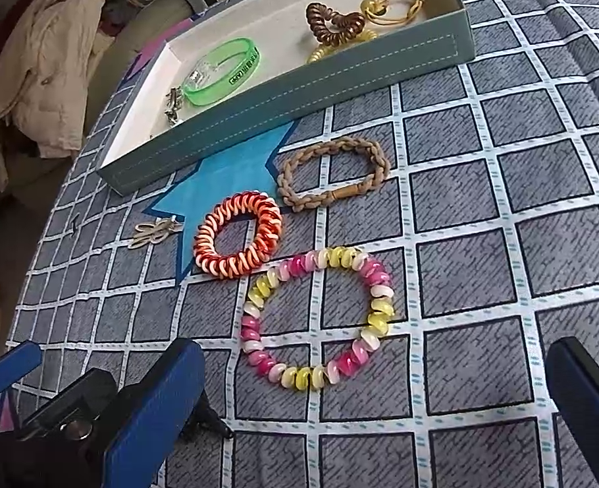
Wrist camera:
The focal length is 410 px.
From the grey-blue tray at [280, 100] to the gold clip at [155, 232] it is 12.1 cm.
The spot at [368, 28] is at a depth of 26.8 cm.
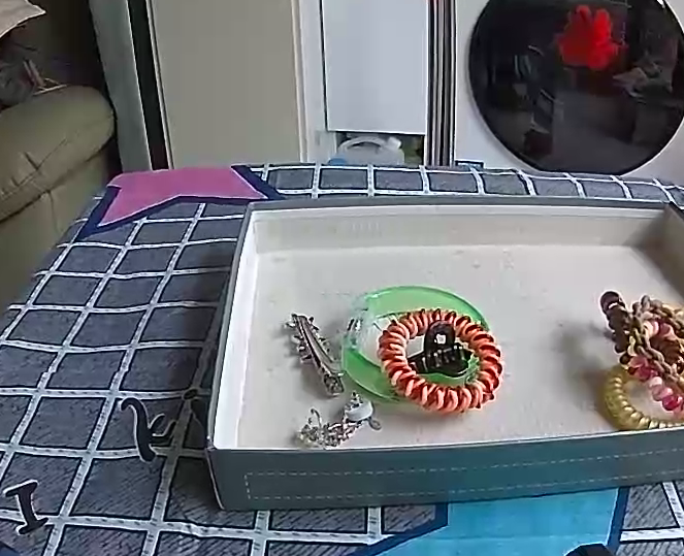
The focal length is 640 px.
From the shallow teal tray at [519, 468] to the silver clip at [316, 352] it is 11.8 cm.
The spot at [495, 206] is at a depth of 40.1 cm.
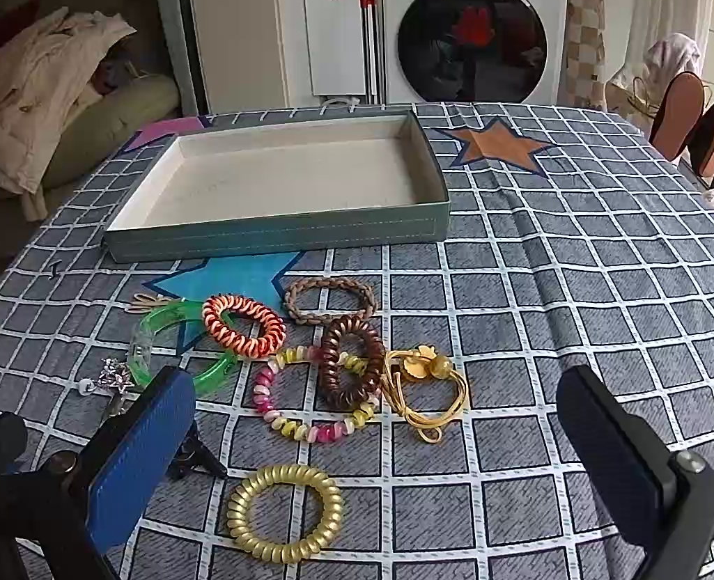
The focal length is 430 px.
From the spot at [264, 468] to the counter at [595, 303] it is 23.9 cm.
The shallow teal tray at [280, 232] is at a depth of 32.2 cm.
